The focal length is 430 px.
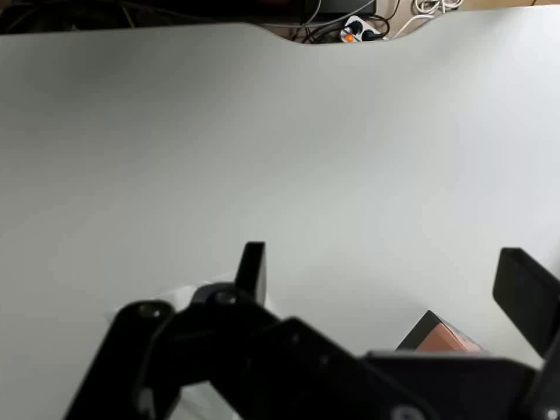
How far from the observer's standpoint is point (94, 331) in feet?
1.94

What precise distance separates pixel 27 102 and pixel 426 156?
0.50 meters

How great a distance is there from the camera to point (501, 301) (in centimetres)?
15.3

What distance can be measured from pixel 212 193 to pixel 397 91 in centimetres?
27.7

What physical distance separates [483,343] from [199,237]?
477 mm

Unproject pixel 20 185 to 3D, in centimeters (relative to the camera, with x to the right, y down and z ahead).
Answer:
(-31.3, -3.0, 53.6)

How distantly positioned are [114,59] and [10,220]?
0.775 ft

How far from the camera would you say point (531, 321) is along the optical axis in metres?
0.13

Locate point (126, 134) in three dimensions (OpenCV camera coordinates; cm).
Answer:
(-18.7, -9.2, 53.4)

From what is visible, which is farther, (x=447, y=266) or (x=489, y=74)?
(x=447, y=266)

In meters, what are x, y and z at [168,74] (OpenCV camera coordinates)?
(-0.133, -0.163, 0.522)

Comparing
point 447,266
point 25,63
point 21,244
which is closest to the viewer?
point 25,63

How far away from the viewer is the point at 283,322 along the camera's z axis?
0.10 metres

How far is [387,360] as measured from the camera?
9.4 cm

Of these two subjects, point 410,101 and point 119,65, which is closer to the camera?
point 119,65

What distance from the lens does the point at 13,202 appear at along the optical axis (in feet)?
1.77

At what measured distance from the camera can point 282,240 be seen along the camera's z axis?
1.933ft

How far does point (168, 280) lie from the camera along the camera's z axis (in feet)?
1.92

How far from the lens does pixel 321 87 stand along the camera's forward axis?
0.54 m

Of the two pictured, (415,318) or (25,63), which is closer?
(25,63)

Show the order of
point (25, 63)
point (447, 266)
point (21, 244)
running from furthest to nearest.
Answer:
point (447, 266) → point (21, 244) → point (25, 63)

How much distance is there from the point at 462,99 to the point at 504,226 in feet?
0.66

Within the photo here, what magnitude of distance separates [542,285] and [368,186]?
463 mm
